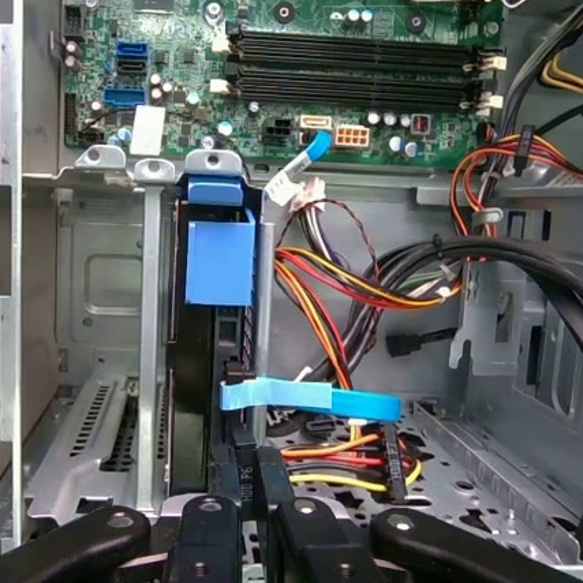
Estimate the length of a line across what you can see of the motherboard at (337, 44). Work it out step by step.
Real size ≈ 23.7 cm
Opposite edges: (62, 33), (499, 51)
Apparent size = √((499 - 62)² + (51 - 33)²) = 437 px
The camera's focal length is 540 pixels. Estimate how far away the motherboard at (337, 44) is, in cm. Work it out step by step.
Distance = focal length · real size / apparent size = 540 · 23.7 / 437 = 29.3 cm
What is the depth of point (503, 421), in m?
0.29
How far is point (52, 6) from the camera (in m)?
0.27
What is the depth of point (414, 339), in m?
0.33
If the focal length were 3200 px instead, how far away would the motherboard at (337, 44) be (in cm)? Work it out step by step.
Distance = focal length · real size / apparent size = 3200 · 23.7 / 437 = 173.5 cm
